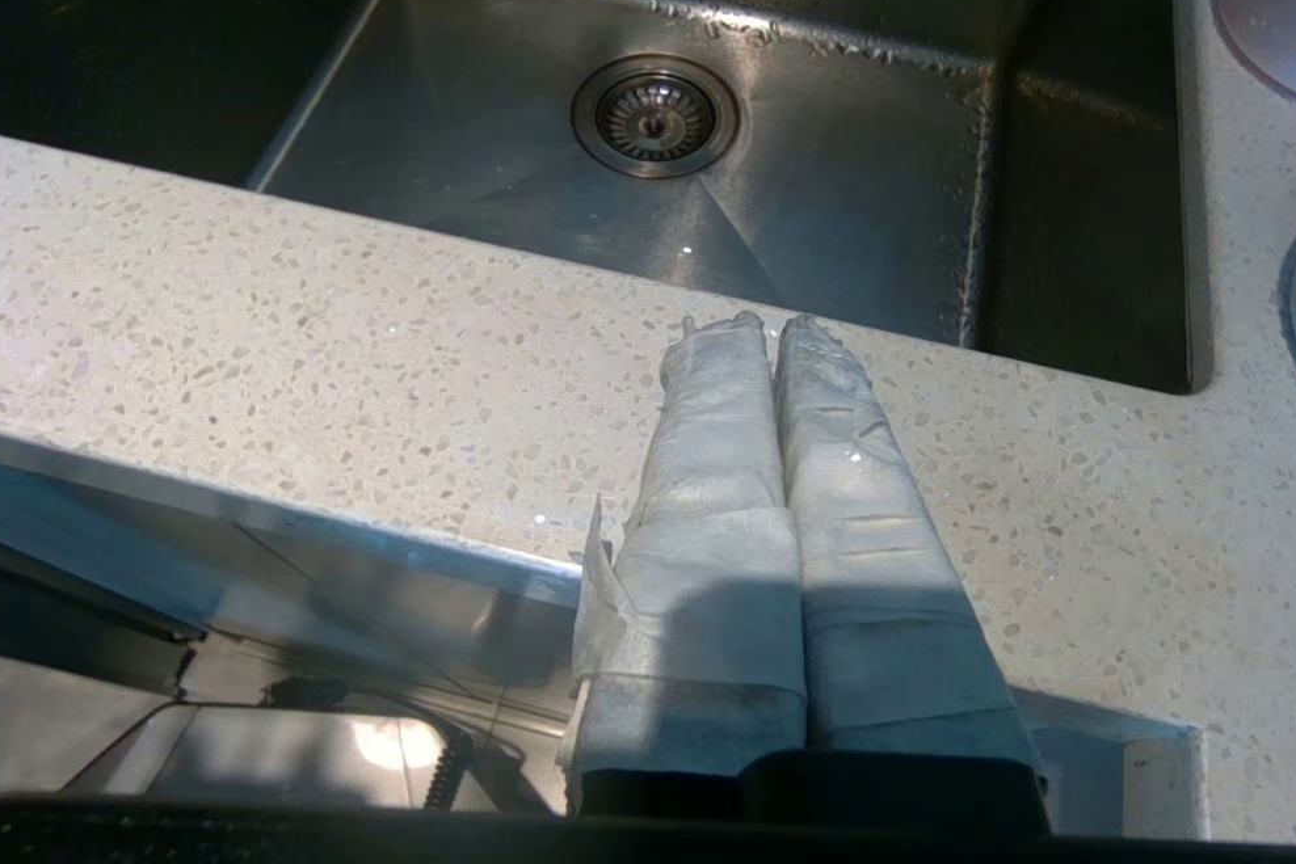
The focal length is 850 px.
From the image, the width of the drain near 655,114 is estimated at 4.6 in.
